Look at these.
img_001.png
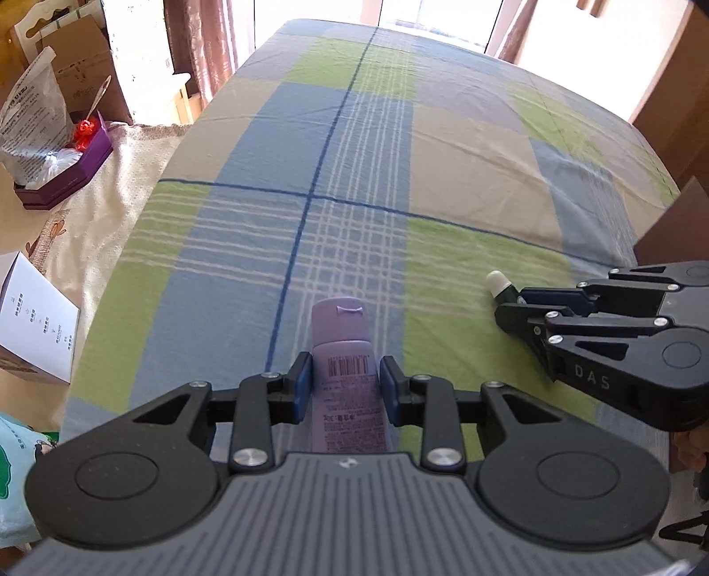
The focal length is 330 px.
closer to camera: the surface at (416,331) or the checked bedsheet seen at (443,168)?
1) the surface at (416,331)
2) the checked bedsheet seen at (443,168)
1) the surface at (416,331)
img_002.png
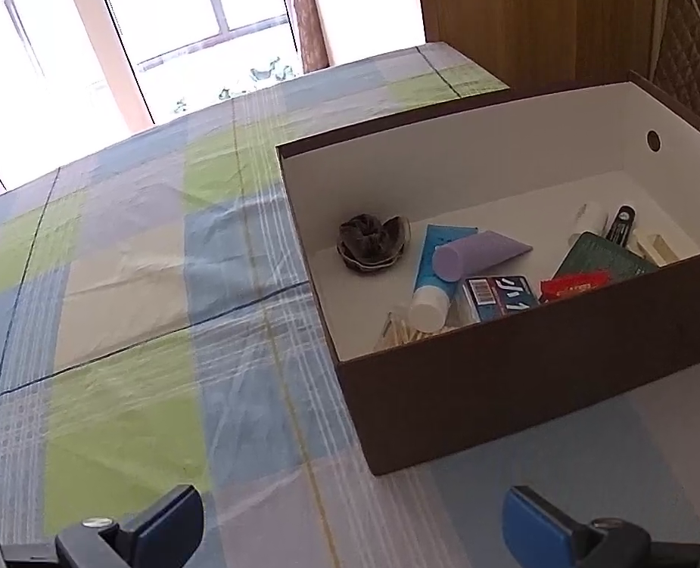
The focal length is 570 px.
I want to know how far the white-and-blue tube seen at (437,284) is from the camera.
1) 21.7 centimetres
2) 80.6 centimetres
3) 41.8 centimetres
3) 41.8 centimetres
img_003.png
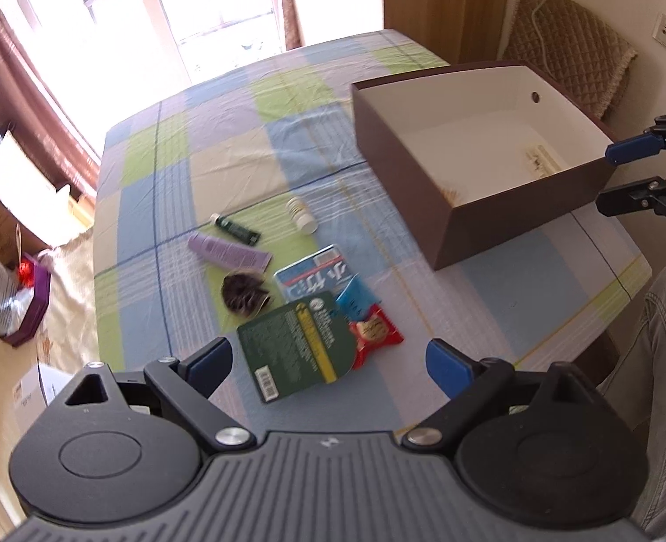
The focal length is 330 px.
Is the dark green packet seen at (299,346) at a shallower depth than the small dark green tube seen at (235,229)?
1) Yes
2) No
1) Yes
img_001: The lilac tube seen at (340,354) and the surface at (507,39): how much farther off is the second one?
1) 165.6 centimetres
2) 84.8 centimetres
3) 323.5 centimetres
2) 84.8 centimetres
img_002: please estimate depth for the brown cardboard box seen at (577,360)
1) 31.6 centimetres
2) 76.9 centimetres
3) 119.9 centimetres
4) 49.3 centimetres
1) 31.6 centimetres
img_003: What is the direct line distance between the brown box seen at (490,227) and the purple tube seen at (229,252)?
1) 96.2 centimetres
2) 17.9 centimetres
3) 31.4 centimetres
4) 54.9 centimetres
3) 31.4 centimetres
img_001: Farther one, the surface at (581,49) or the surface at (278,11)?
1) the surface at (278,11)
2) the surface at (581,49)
1) the surface at (278,11)
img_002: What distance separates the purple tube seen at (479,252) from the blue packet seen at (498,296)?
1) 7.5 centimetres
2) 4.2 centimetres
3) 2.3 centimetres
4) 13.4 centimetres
2) 4.2 centimetres
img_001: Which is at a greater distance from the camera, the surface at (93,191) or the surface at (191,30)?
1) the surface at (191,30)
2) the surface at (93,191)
1) the surface at (191,30)
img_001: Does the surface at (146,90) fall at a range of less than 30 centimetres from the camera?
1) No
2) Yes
1) No
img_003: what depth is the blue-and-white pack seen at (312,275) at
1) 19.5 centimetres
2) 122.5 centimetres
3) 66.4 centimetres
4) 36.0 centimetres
4) 36.0 centimetres
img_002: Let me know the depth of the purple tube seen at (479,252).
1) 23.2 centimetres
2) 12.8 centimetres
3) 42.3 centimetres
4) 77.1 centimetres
3) 42.3 centimetres
